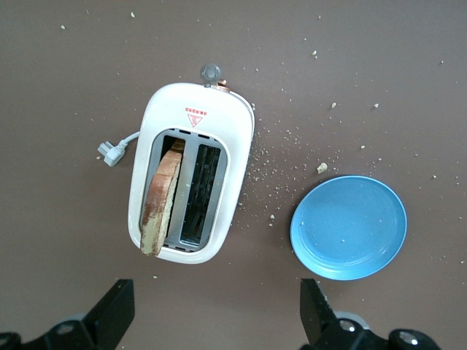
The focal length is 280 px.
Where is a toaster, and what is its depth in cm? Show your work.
Location: (197, 130)
Opposite edges: (169, 259), (211, 64)
Size in the image = sqrt((211 - 169)^2 + (259 - 64)^2) = 199 px
Actual size ≈ 24.0 cm
Depth = focal length * actual size / size in the image = 280 * 24.0 / 199 = 33.8 cm
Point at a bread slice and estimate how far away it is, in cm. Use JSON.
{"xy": [161, 192], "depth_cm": 26.6}
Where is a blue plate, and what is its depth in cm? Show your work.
Location: (349, 226)
Opposite edges: (291, 227), (406, 227)
Size in the image = 406 - 291 = 115 px
Actual size ≈ 19.3 cm
Depth = focal length * actual size / size in the image = 280 * 19.3 / 115 = 47.0 cm
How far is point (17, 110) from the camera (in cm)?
47.7
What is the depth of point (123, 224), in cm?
52.5
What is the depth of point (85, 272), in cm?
55.8
